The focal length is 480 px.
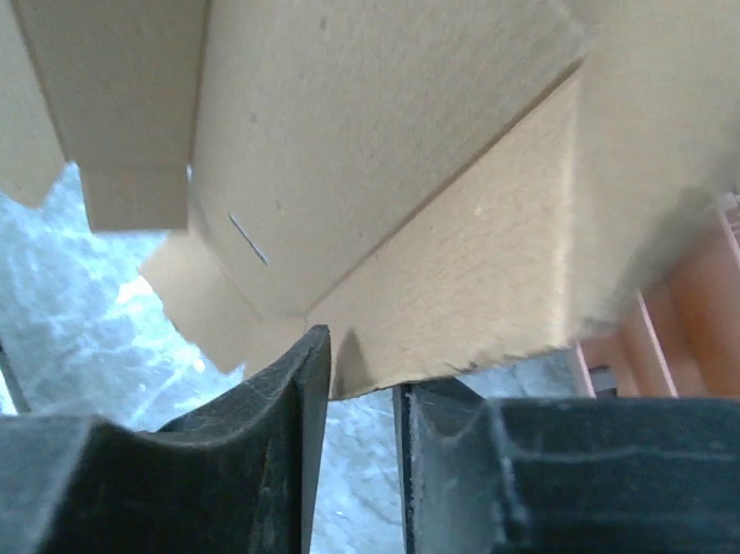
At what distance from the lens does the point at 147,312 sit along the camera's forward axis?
1.163ft

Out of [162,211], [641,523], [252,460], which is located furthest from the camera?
[162,211]

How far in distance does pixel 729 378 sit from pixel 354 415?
198 millimetres

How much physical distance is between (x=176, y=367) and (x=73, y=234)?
155mm

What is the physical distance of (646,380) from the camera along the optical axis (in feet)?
0.755

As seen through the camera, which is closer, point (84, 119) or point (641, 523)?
point (641, 523)

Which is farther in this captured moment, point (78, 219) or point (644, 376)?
point (78, 219)

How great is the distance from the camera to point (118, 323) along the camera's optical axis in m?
0.359

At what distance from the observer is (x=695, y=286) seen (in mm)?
224

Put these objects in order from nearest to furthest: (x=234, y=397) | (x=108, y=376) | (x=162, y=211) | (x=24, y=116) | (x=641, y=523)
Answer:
(x=641, y=523)
(x=234, y=397)
(x=24, y=116)
(x=162, y=211)
(x=108, y=376)

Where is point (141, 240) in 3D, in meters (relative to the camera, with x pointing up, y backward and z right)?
(0.028, -0.369, -0.177)

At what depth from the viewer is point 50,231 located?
0.398m

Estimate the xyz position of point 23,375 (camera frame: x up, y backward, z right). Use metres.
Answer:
(-0.077, -0.371, -0.269)

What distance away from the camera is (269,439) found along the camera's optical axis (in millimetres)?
71

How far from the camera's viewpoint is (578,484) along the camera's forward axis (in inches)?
1.26

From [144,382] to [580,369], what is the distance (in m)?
0.288

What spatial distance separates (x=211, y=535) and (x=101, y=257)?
383 mm

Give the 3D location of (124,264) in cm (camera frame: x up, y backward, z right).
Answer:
(1.0, -37.0, -19.0)

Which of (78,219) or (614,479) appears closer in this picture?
(614,479)

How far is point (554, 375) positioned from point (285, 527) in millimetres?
225

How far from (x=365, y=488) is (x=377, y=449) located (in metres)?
0.024

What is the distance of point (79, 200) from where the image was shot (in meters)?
0.398

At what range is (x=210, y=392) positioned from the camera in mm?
325
